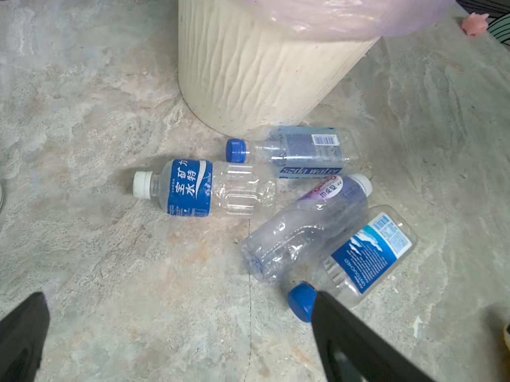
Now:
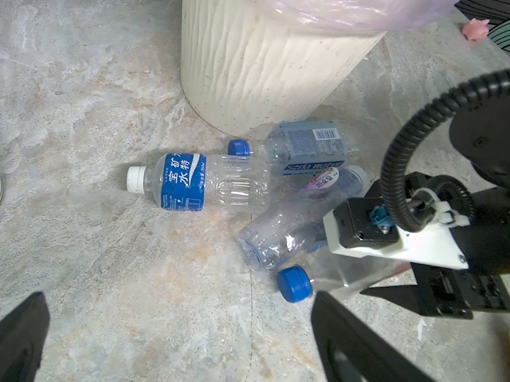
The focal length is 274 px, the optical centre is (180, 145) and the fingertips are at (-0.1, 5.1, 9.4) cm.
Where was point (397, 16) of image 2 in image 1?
[390, 22]
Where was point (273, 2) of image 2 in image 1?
[267, 10]
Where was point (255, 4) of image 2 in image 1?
[249, 11]
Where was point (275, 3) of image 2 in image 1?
[269, 11]
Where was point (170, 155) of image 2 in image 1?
[177, 164]
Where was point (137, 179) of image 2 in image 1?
[143, 186]
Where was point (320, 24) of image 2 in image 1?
[314, 32]
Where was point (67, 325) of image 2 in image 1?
[69, 328]
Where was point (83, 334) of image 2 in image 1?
[86, 337]
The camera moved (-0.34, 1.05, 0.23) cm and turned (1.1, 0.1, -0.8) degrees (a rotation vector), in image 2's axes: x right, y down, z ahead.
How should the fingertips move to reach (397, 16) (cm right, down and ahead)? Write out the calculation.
Same point in image 1: (390, 22)
Lens distortion: small
With the camera's turn undone = (390, 22) rotated by (-1.1, -0.1, 0.8) degrees = (389, 31)
Parallax in y = 31 - 16 = 15 px
Pixels from centre = 31 - 145 = -114 px
Depth = (focal length * move down - pixels from centre * move ahead) / parallax = (274 * 1.05 - (-114) * 0.23) / 15 = (287.7 - (-26.22)) / 15 = 313.92 / 15 = 20.9 cm
Right of the camera: about 16.7 cm
Down from the camera: about -9.3 cm
From the fingertips = (right, down, depth) - fingertips = (16.7, -9.3, 20.9) - (-0.1, 5.1, 9.4) = (16.8, -14.4, 11.5) cm
Between the fingers? no
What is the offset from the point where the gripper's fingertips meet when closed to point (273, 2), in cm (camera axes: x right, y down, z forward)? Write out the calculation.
Same point in image 1: (267, 10)
Lens distortion: small
With the camera's turn undone = (267, 10) rotated by (-1.1, -0.1, 0.8) degrees = (268, 18)
Parallax in y = 18 - 2 = 16 px
Pixels from centre = 18 - 145 = -127 px
Depth = (focal length * move down - pixels from centre * move ahead) / parallax = (274 * 1.05 - (-127) * 0.23) / 16 = (287.7 - (-29.21)) / 16 = 316.91 / 16 = 19.8 cm
Right of the camera: about 6.8 cm
Down from the camera: about -9.8 cm
From the fingertips = (right, down, depth) - fingertips = (6.8, -9.8, 19.8) - (-0.1, 5.1, 9.4) = (6.9, -14.9, 10.4) cm
Between the fingers? no
